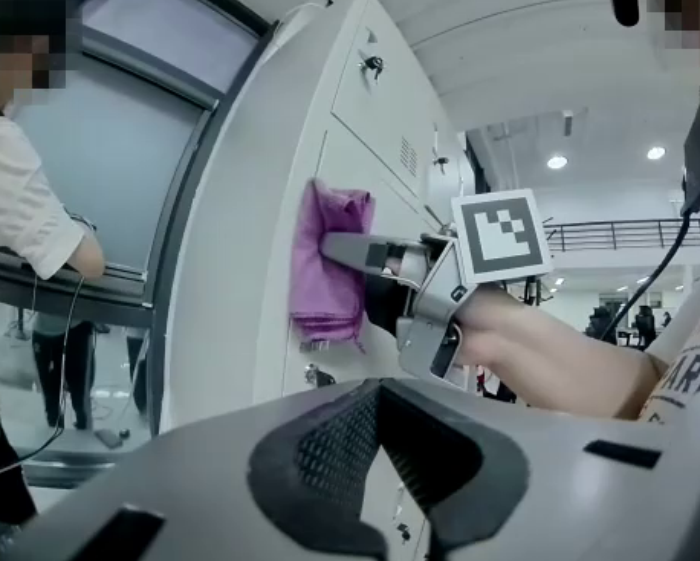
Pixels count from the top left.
The depth of the surface at x=450, y=77 is 131.8 centimetres.
The direct distance between the surface at x=497, y=338 and the surface at x=439, y=320 works out to 5.0 centimetres.
The distance from the surface at x=546, y=164 to the surface at x=502, y=350 is 704.2 centimetres.
The camera sees the surface at x=546, y=164 at a depth of 424.4 centimetres.
The surface at x=497, y=338 appears at a camera distance of 15.4 centimetres.
In this image, the depth of the surface at x=502, y=350 is roughly 15.3 centimetres.
